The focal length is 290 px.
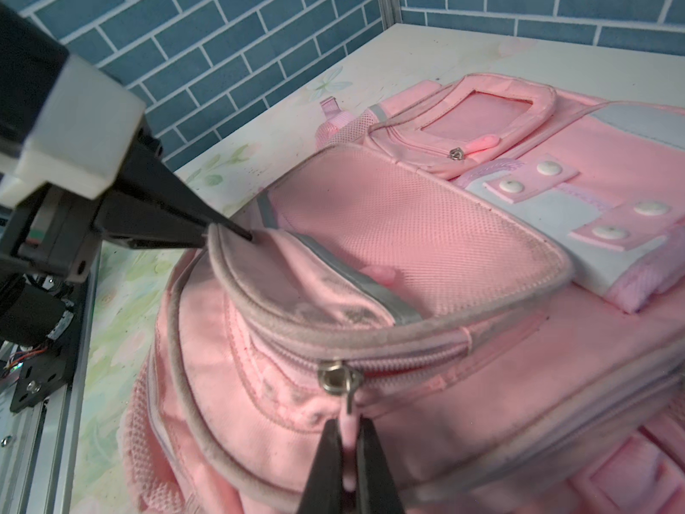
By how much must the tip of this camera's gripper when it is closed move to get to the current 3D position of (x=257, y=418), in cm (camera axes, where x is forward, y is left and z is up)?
(2.6, 3.5, -0.9)

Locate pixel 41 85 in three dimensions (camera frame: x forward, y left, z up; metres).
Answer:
(0.104, 0.104, 0.055)

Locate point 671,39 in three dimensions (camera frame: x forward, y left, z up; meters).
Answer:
(0.333, -0.372, 0.231)

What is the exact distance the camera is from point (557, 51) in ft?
1.266

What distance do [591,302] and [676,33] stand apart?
41.6 centimetres

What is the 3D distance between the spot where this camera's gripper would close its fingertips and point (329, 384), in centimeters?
1.5

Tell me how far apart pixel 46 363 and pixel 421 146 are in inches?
18.96

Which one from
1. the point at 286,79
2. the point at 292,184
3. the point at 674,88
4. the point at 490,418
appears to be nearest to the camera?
the point at 490,418

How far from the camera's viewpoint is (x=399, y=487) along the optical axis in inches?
3.35

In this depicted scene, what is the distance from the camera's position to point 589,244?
0.436 ft

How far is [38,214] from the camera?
0.128m

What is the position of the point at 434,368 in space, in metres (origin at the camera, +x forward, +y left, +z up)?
(0.105, -0.034, -0.039)

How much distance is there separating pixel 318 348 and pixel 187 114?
65.9 cm

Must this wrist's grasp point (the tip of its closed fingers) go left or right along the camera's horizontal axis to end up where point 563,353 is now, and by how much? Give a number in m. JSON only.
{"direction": "right", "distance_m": 0.089}

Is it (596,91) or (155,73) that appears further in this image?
(155,73)

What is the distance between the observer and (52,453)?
0.279m

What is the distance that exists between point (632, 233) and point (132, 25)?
70.2cm

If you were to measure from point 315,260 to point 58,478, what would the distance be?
0.333 metres

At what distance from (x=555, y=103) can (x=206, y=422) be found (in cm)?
30.6

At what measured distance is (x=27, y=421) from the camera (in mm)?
315

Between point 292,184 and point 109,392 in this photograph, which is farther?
point 109,392

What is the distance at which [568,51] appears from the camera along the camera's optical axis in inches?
14.94

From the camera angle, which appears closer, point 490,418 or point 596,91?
point 490,418

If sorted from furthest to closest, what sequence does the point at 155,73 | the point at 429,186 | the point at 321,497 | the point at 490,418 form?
the point at 155,73 > the point at 429,186 > the point at 490,418 > the point at 321,497

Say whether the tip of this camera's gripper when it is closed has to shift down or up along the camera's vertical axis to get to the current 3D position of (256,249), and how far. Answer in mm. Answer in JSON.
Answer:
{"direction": "up", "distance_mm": 58}

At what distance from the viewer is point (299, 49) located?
640 millimetres

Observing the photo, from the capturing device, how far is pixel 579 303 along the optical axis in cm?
12.5
